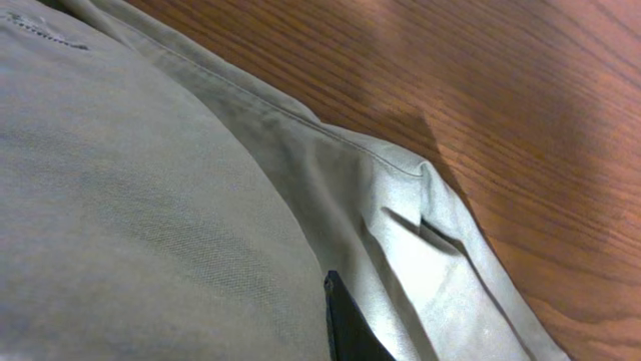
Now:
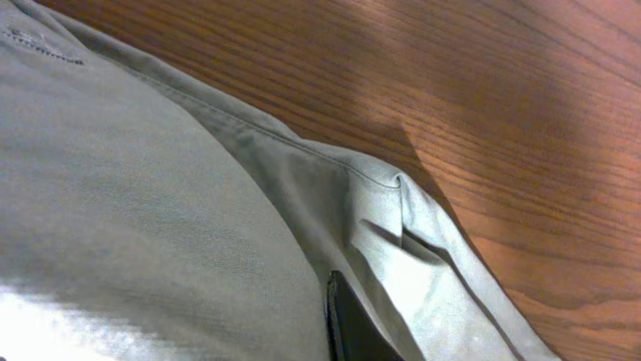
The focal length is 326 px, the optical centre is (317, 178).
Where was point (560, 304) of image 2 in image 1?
[581, 317]
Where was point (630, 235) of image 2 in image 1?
out of view
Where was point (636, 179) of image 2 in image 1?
out of view
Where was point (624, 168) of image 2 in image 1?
out of view
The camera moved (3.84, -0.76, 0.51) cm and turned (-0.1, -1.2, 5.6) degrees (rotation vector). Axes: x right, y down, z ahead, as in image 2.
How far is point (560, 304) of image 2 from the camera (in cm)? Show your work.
Match in image 1: (581, 317)
Lens distortion: small
With the camera's turn undone = (581, 317) rotated by (0.1, 1.2, -5.6) degrees = (605, 292)
Disparity in x = 605 − 560 = 45 px
Pixels from centre = 605 − 317 = 288 px
Depth = (focal length × move right − pixels from centre × move ahead) ÷ disparity = (326 × 3.84 − 288 × 0.51) ÷ 45 = (1251.84 − 146.88) ÷ 45 = 1104.96 ÷ 45 = 24.6 cm
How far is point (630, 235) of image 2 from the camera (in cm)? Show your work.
Match in image 1: out of view, so can't triangulate
Depth by eye ≈ 24.9 cm
